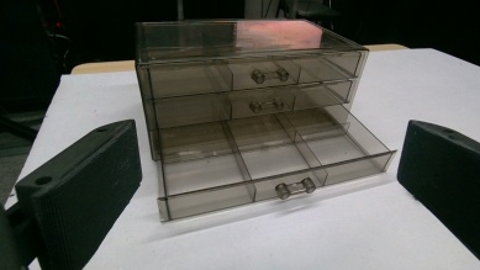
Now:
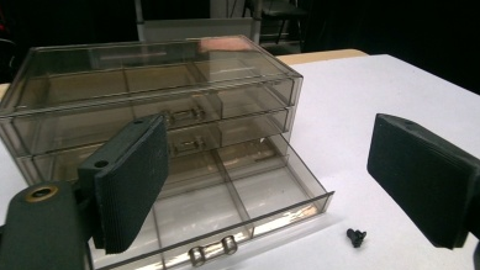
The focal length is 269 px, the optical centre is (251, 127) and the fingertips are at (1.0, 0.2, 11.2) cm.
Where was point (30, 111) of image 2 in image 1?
[159, 61]
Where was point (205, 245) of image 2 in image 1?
[288, 184]
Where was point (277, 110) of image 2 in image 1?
[341, 80]
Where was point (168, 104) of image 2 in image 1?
[257, 65]
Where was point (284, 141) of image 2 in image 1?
[345, 110]
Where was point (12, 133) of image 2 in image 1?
[147, 79]
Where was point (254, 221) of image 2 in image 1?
[329, 167]
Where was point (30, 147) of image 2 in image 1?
[154, 92]
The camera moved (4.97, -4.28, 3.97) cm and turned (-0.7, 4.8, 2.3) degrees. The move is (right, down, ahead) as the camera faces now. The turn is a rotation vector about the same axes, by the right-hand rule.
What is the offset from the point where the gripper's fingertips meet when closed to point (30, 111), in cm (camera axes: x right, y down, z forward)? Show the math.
Match in image 1: (159, 61)
Lens distortion: small
Without the rotation = (159, 61) rotated by (0.7, -4.8, -2.3) degrees = (130, 60)
Shift in x = 130 - 30 = 100 px
Pixels from centre = 130 - 251 = -121 px
Depth = (focal length * move right - pixels from centre * move ahead) / shift = (269 * 4.97 - (-121) * 3.97) / 100 = (1336.93 - (-480.37)) / 100 = 1817.3 / 100 = 18.2 cm
Right of the camera ≈ -15.2 cm
Down from the camera ≈ -1.1 cm
From the fingertips = (right, down, depth) - fingertips = (-15.2, -1.1, 18.2) - (1.0, 0.2, 11.2) = (-16.2, -1.3, 7.0) cm
If I closed now, would that point be between the fingertips? no
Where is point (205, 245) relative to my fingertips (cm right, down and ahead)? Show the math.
Match in image 1: (288, 184)
Lens distortion: small
Without the rotation = (288, 184) rotated by (0.7, -4.8, -2.3) degrees = (267, 179)
Shift in y = 179 - 245 = -66 px
Pixels from centre = 179 - 127 = 52 px
Depth = (focal length * move down - pixels from centre * move ahead) / shift = (269 * (-4.28) - 52 * 3.97) / (-66) = (-1151.32 - 206.44) / (-66) = -1357.76 / (-66) = 20.6 cm
Right of the camera ≈ -3.6 cm
Down from the camera ≈ 9.2 cm
From the fingertips = (right, down, depth) - fingertips = (-3.6, 9.2, 20.6) - (1.0, 0.2, 11.2) = (-4.6, 9.0, 9.4) cm
If I closed now, would that point be between the fingertips? no
